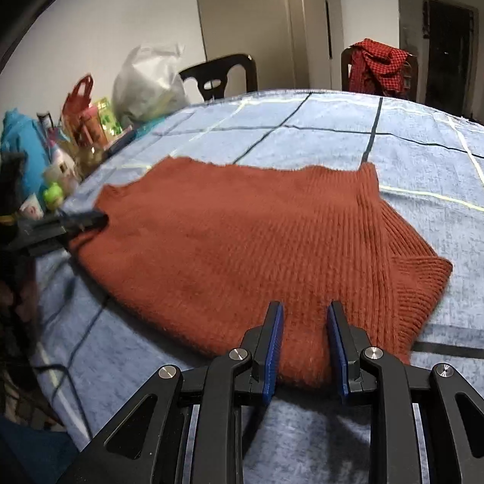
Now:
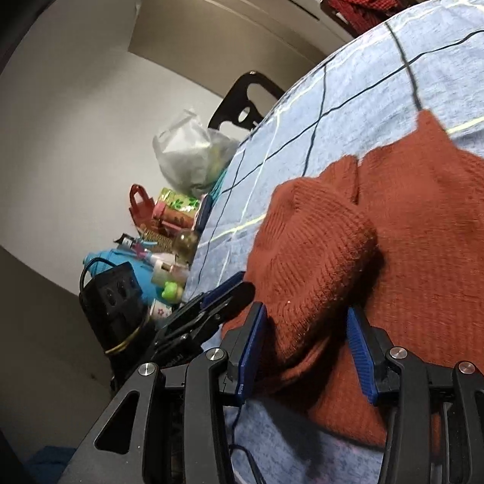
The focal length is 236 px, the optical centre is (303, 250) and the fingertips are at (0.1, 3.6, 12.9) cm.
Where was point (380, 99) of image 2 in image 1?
[337, 141]
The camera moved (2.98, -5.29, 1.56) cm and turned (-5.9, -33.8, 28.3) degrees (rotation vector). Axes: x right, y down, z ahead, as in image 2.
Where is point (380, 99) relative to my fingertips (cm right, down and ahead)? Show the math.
Same point in image 1: (337, 141)
Lens distortion: too large to triangulate
Depth: about 21.6 cm
Right of the camera: about 8.7 cm
Down from the camera: about -17.0 cm
From the fingertips = (right, down, depth) - fingertips = (8.7, -17.0, 21.6) - (0.1, 3.6, 12.9) = (8.6, -20.6, 8.7) cm
Would the fingertips close on that exact spot? no
